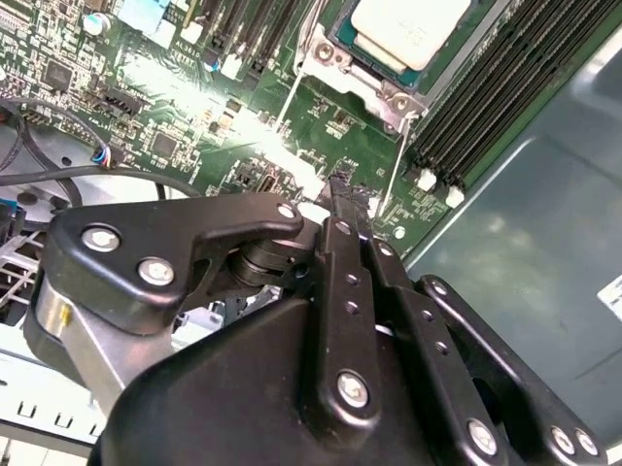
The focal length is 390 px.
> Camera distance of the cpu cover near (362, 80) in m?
0.188 metres
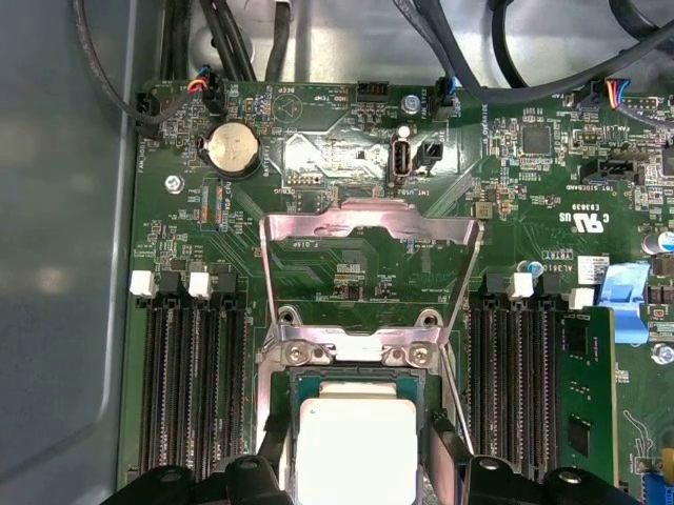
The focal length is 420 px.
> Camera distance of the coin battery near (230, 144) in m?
0.162 metres
